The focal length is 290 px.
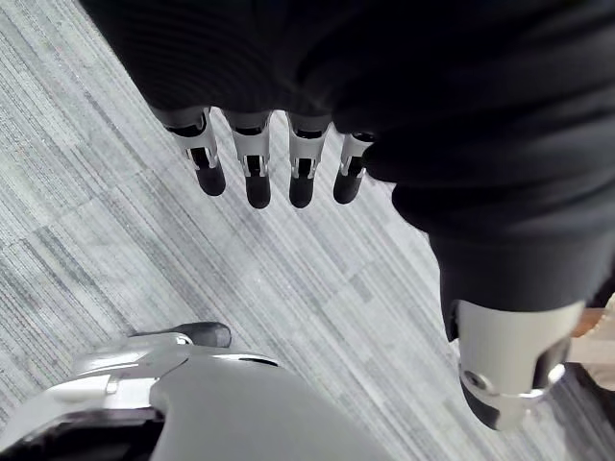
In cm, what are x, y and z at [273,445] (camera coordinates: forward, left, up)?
(11.2, 1.6, -7.9)

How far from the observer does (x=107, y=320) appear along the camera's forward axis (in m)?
0.504

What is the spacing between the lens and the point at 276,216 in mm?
607

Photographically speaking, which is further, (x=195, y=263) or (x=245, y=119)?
(x=195, y=263)

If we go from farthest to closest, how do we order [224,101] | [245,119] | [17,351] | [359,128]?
[17,351] > [245,119] > [224,101] > [359,128]

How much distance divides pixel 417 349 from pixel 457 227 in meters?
0.695

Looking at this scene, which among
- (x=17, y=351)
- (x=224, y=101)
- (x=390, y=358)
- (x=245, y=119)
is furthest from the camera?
(x=390, y=358)

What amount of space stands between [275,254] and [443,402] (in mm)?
523

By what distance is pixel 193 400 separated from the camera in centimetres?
13.4

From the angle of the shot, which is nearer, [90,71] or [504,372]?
[504,372]

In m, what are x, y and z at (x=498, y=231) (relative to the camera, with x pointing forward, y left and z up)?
(0.054, -0.034, 0.001)

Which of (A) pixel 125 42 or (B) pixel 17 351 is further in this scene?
(B) pixel 17 351

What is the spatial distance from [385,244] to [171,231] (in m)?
0.457

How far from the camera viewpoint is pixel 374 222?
0.678m

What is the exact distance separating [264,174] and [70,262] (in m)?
0.510

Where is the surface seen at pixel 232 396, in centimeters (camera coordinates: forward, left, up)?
(13.6, 3.9, -7.3)

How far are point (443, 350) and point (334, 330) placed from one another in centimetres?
28.4

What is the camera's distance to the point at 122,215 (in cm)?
52.7

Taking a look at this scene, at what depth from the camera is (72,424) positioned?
6.21 inches

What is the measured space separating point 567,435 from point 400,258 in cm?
69.1

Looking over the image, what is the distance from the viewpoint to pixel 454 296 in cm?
7.4

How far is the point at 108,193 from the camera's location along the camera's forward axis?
524 millimetres

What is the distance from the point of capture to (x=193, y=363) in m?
0.174
